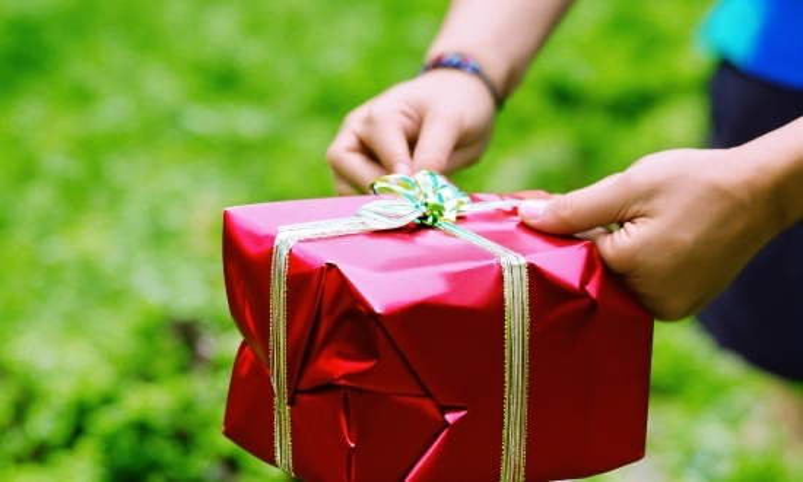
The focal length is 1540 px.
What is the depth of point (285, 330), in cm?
80.9
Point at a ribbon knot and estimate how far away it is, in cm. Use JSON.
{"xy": [413, 200], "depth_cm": 86.3}
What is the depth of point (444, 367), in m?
0.792
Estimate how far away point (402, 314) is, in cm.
77.3
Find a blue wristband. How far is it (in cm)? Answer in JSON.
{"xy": [466, 67], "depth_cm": 101.8}
